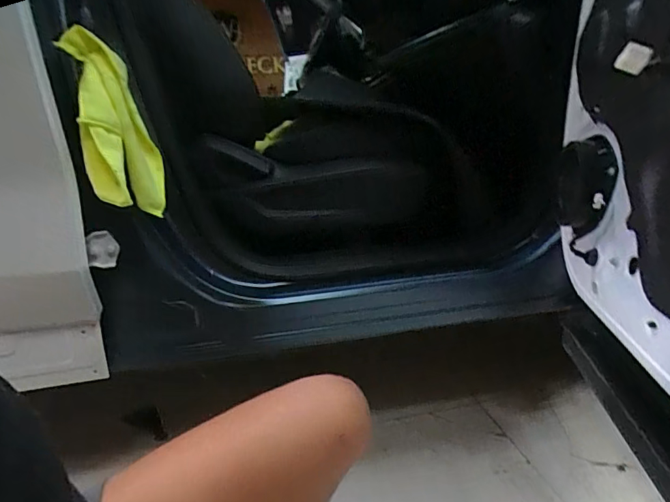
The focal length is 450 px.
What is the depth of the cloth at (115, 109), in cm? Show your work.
Edges: (79, 24), (124, 208)
Real span ≈ 30.8 cm
Span in the image = sqrt((124 - 79)^2 + (208 - 24)^2) = 189 px
Distance from the camera = focal length * real span / span in the image = 450 * 30.8 / 189 = 73.3 cm
